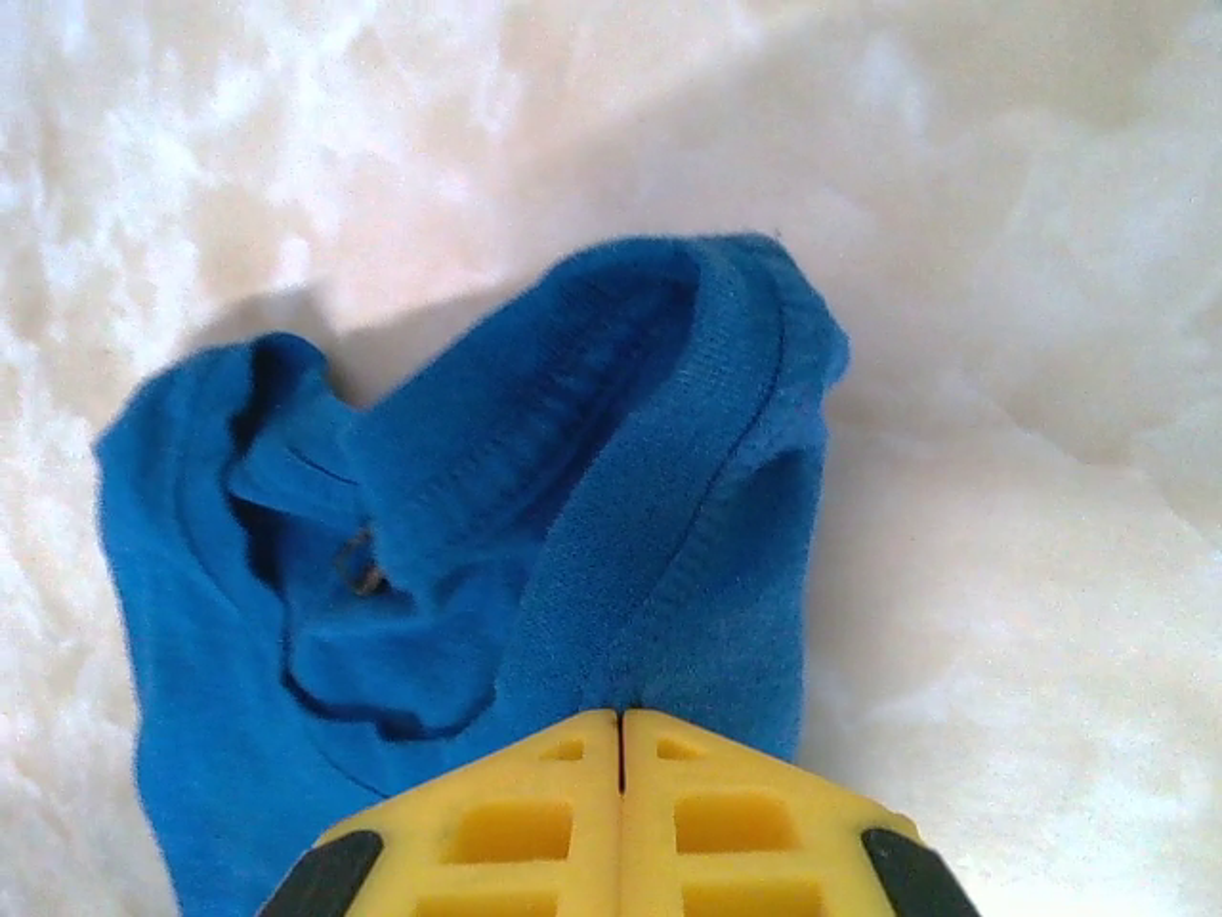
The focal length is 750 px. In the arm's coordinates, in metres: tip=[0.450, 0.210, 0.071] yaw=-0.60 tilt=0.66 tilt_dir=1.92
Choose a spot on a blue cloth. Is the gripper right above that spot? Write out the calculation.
Blue cloth: at (631, 476)
Spot straight below the gripper: (779, 629)
Error right in the image ≈ -0.005 m
Error up in the image ≈ 0.033 m
Image right, in the arm's axes = (cos(yaw), sin(yaw)) = (cos(-0.60), sin(-0.60)) = (0.825, -0.565)
Image up, in the arm's axes = (-sin(yaw), cos(yaw)) = (0.565, 0.825)
Move = error right × image right + error up × image up = -0.005 × (0.825, -0.565) + 0.033 × (0.565, 0.825) = (0.015, 0.030) m
New position = tip + move = (0.450, 0.210) + (0.015, 0.030) = (0.465, 0.240) m
Length of the move = √(0.015² + 0.030²) = 0.034 m
Lined up (within 0.02 m)? 0.034 ≥ 0.02, so no
